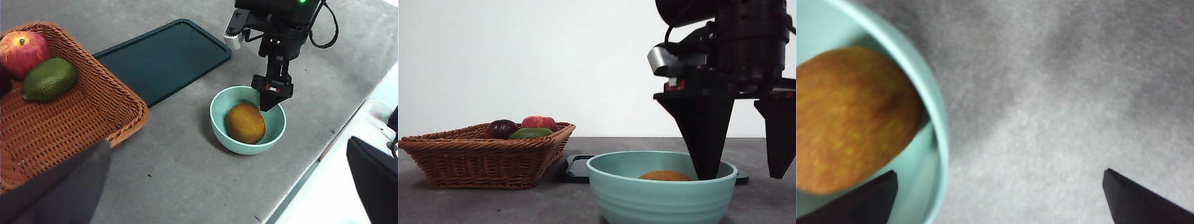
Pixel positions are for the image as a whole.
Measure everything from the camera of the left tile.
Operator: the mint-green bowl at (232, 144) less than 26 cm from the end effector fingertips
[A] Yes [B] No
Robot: [B] No
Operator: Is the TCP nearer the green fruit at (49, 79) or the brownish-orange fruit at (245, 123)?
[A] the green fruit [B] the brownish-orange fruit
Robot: [B] the brownish-orange fruit
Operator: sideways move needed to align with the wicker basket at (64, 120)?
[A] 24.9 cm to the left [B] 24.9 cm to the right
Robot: [A] 24.9 cm to the left
